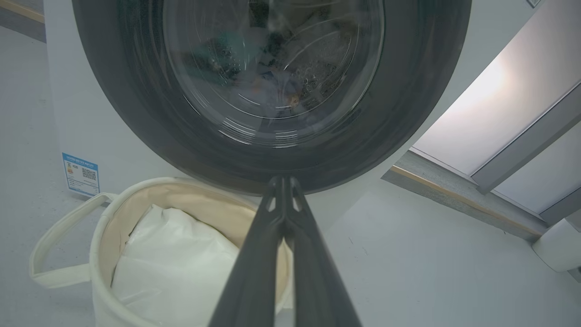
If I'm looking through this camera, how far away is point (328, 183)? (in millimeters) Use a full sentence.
Point (328, 183) is at a depth of 415 mm.
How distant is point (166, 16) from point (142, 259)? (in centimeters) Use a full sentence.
The distance separating point (142, 259) and point (166, 16) is roughly 41.5 cm.
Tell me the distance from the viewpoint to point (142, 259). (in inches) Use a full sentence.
The distance from the camera to point (142, 259) is 16.2 in.
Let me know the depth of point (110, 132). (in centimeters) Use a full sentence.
Relative to the camera, point (110, 132) sits at a depth of 39.1 cm.
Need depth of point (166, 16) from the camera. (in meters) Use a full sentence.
The range from the camera to point (166, 16) is 0.296 m.
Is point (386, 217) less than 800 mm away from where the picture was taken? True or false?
false
